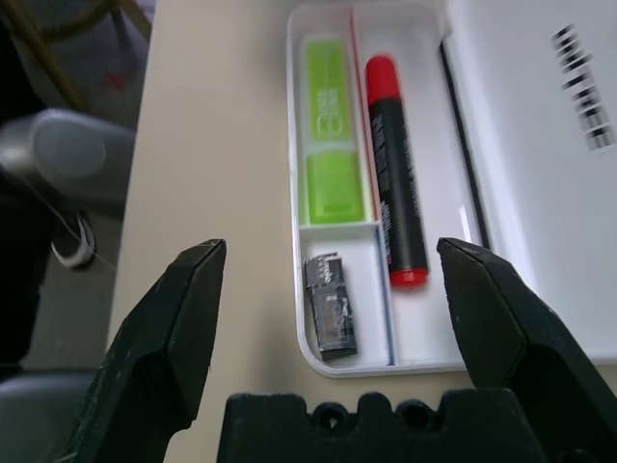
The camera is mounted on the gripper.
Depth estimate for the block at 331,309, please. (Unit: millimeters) The camera is 154 millimeters from the block at 331,309.
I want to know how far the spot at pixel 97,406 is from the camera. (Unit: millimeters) Somewhere near 65 millimeters.
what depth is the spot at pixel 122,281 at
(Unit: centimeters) 17.6 centimeters, roughly.
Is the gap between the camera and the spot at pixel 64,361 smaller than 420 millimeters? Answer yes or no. no
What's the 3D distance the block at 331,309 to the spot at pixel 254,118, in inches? About 4.5 inches apart.
